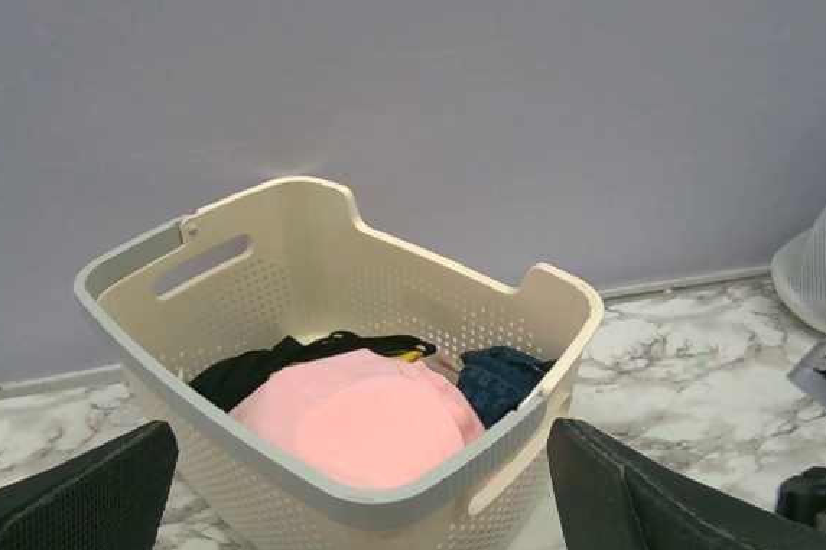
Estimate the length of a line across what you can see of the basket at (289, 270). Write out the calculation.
Actual size ~ 30.6 cm
Edge pixels: (250, 541), (371, 229)
Size in the image = sqrt((371 - 250)**2 + (541 - 229)**2) = 335 px
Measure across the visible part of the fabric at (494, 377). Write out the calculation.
Actual size ~ 6.0 cm
Edge pixels: (467, 397), (527, 354)
Size in the image = sqrt((527 - 467)**2 + (397 - 354)**2) = 74 px
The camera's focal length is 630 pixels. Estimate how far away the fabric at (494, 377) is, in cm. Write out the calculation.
Depth = focal length * actual size / size in the image = 630 * 6.0 / 74 = 51.1 cm
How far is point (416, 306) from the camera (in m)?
0.609
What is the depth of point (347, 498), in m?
0.326
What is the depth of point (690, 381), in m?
0.658
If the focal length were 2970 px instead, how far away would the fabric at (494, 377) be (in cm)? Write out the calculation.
Depth = focal length * actual size / size in the image = 2970 * 6.0 / 74 = 240.8 cm
